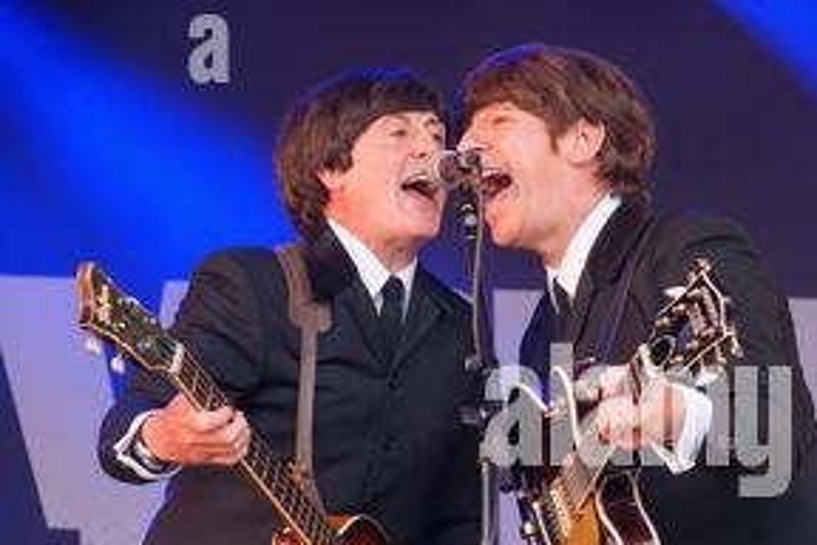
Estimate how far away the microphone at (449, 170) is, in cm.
896.1
